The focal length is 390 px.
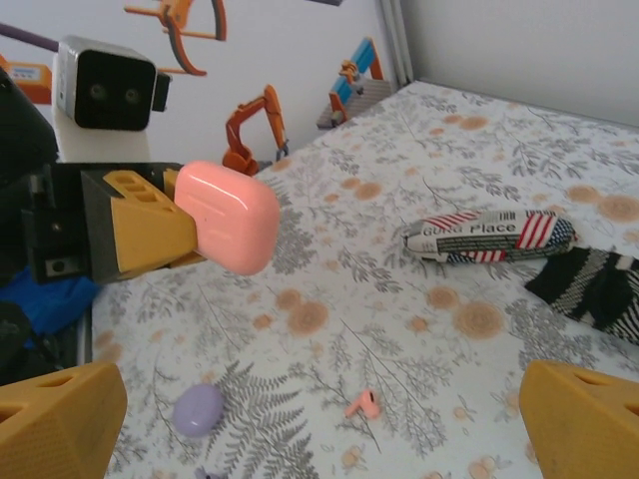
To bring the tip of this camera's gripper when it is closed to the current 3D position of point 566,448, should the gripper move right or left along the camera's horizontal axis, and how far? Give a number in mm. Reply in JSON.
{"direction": "right", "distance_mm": 49}

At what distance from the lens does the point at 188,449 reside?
36.1 cm

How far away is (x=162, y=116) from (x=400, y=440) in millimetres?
627

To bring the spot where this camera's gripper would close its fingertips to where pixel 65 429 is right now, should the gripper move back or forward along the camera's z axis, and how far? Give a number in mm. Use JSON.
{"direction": "back", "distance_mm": 20}

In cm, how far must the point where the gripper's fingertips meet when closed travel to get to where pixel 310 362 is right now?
30.6

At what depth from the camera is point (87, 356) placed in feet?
1.672

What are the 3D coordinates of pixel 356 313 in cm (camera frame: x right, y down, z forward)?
(3.8, 7.8, 41.1)

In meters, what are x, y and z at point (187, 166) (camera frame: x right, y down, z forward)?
(-0.063, -0.034, 0.184)

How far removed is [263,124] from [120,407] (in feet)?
2.400

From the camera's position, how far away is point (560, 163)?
47.3 centimetres

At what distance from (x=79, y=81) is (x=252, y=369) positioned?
0.304 m

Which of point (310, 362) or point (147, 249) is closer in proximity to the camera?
point (147, 249)

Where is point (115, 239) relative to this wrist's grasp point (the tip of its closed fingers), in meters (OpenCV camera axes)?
(-0.095, -0.034, 0.087)

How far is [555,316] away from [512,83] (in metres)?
0.485

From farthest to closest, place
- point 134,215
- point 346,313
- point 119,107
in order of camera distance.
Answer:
point 346,313 > point 119,107 > point 134,215

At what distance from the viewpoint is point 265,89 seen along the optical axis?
0.742 m

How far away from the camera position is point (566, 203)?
0.425m

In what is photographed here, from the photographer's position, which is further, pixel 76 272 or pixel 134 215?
pixel 76 272

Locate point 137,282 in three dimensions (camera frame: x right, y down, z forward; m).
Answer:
(-0.278, 0.067, 0.595)

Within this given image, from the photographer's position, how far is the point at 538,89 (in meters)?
0.626

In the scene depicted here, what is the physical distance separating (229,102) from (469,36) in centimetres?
44.8

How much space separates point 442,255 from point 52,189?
0.339m

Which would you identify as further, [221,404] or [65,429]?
[221,404]

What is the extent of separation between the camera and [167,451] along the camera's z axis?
366 millimetres

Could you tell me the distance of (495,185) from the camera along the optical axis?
48.4 cm

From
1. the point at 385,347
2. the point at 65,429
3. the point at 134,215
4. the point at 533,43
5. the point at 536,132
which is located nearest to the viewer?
the point at 65,429

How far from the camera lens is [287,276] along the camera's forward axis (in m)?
0.489
